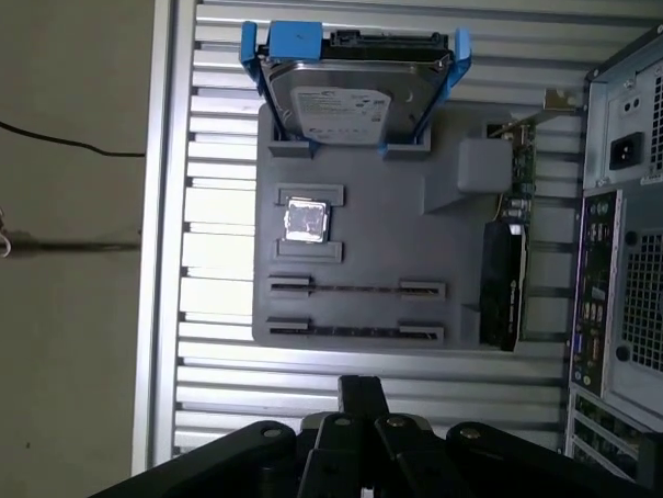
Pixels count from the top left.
Any idea how far the surface at [29, 414] is from the surface at [258, 285]? Answer in a sentence.

A string stretched from the surface at [29, 414] to the surface at [258, 285] would measure 1240 mm.

What's the camera depth reading for the surface at [458, 214]? Answer in a sentence.

The distance between the camera and the surface at [458, 214] comes out to 367 mm.

depth from camera for the surface at [273, 194]
Answer in a sentence.

The surface at [273, 194] has a depth from the camera of 367 mm.

